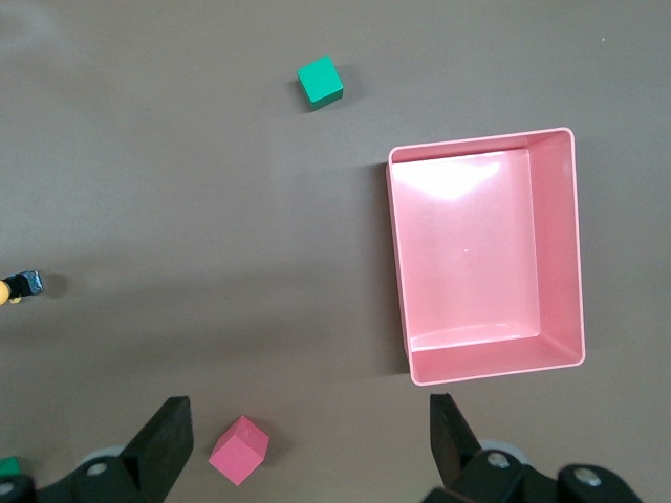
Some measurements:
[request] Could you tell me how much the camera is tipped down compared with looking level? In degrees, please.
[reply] 83
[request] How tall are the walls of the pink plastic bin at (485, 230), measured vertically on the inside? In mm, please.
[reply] 87
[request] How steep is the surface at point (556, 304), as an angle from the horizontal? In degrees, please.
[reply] 81
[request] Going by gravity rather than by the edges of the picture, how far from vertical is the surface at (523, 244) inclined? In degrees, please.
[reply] 90
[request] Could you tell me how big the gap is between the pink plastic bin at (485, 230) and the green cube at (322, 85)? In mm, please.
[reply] 108
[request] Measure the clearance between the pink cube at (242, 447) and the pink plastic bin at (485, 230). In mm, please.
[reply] 252
